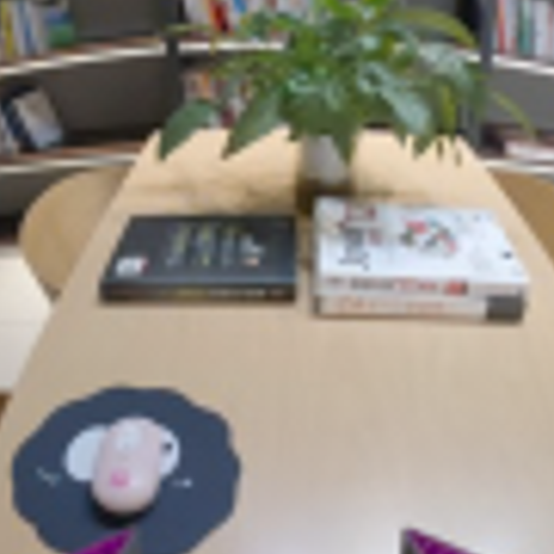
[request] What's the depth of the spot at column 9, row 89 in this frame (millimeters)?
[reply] 2119
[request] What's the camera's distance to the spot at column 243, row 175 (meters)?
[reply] 0.979
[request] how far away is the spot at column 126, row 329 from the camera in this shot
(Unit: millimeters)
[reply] 618
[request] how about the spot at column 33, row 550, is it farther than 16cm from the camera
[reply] Yes
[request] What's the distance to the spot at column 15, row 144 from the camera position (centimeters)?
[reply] 209.7
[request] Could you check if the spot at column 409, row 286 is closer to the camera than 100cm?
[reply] Yes
